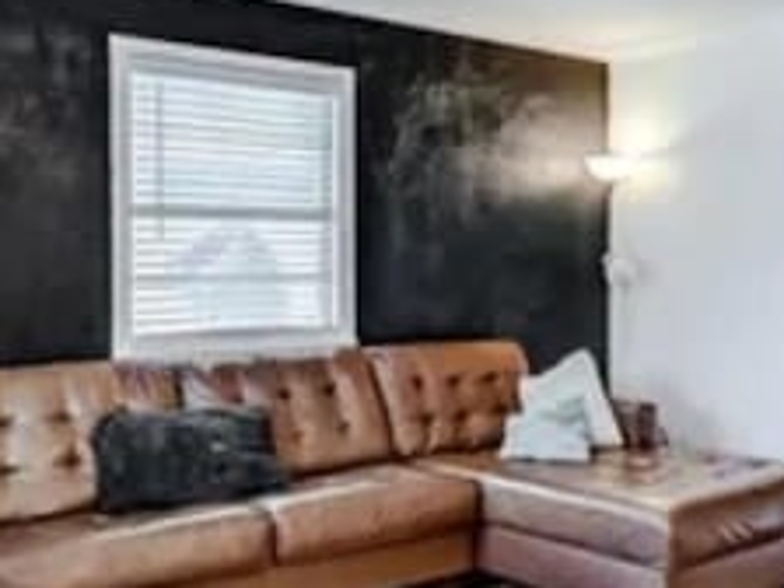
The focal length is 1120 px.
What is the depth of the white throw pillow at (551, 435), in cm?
443.0
